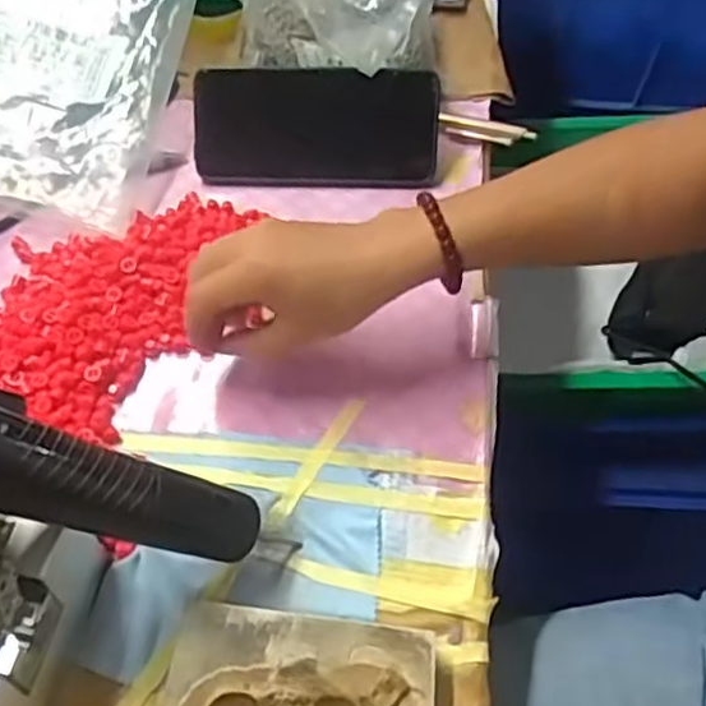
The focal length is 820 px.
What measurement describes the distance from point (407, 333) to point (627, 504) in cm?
49.6

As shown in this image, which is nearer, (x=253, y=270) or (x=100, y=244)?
(x=253, y=270)

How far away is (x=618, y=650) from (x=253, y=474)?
0.234m

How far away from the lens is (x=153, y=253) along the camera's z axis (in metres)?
0.520

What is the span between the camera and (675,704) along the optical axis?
464 millimetres

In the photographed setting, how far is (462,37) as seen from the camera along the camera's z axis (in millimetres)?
706

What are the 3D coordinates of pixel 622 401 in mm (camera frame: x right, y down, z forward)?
(259, 46, 812)

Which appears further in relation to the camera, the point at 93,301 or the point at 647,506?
the point at 647,506

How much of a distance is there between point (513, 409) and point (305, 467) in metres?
0.403

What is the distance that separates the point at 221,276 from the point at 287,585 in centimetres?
15.7

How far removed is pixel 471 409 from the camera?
1.528 ft

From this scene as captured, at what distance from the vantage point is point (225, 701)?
35.8cm

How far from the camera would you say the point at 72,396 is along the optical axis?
459mm

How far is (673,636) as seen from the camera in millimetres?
499

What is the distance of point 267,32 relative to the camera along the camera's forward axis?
58.0 centimetres

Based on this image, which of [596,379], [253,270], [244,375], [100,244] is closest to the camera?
[253,270]

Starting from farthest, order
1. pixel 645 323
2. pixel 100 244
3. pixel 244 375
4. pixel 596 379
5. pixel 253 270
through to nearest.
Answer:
pixel 645 323 > pixel 596 379 > pixel 100 244 > pixel 244 375 > pixel 253 270

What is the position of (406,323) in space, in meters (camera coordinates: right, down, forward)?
(0.033, -0.019, 0.518)

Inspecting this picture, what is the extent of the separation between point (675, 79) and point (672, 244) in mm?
983

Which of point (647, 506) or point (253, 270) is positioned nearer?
point (253, 270)

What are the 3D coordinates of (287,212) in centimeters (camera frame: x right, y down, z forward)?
(-4.6, -10.0, 57.9)

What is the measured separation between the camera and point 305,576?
0.415 meters

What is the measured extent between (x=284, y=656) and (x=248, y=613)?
0.025 metres
